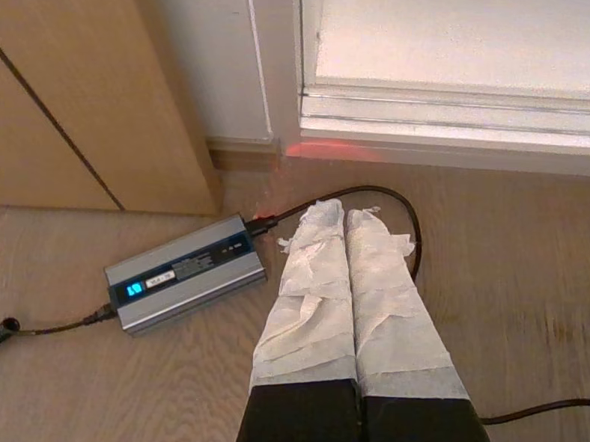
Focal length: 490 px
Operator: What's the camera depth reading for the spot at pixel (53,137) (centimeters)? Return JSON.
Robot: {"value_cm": 63.9}
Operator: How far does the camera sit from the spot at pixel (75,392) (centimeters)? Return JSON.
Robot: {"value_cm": 71.3}
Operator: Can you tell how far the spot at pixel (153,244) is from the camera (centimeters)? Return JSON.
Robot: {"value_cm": 81.9}
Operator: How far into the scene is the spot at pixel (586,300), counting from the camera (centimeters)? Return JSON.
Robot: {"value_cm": 74.6}
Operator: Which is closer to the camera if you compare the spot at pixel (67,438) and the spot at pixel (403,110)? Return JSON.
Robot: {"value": "spot at pixel (67,438)"}
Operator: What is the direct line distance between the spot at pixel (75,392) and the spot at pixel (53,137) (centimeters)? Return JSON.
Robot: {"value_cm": 37.4}
